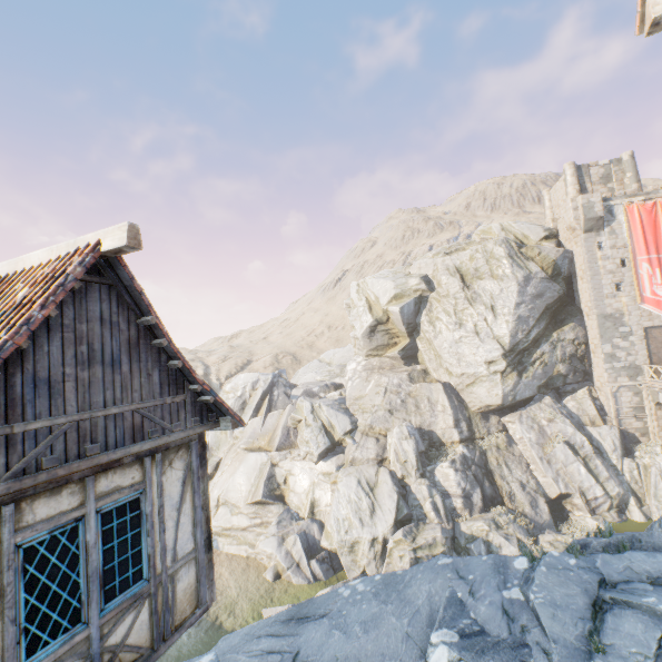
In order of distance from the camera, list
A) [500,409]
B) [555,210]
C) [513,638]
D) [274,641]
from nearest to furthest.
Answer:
[513,638], [274,641], [500,409], [555,210]

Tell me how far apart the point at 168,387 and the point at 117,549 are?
2.26 m

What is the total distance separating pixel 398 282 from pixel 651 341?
791 inches

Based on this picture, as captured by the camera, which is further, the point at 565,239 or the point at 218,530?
the point at 565,239

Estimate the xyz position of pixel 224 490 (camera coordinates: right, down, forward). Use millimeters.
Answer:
(-8083, 12088, 27523)

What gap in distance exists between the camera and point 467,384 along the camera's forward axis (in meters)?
29.4

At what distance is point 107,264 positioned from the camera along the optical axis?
5.08 meters

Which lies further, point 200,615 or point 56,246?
point 200,615

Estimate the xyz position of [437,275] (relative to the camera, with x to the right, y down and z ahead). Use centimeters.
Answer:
(1019, -530, 3348)

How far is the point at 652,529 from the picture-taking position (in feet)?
31.8

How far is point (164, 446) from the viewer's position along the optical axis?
5.80 metres

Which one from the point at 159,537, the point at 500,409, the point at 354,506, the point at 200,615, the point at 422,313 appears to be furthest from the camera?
the point at 422,313

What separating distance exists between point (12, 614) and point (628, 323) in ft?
114

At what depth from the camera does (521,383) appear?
27558 mm

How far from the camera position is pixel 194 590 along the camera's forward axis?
609 cm

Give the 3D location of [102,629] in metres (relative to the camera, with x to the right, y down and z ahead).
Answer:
(-2.93, 3.83, 4.73)

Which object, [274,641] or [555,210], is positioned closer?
[274,641]

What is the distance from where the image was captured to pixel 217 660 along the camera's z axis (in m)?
4.16

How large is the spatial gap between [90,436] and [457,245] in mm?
36597

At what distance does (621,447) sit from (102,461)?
105ft

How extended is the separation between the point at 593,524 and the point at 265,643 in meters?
26.3

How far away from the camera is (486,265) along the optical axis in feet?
100

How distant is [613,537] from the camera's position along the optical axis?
6608 millimetres
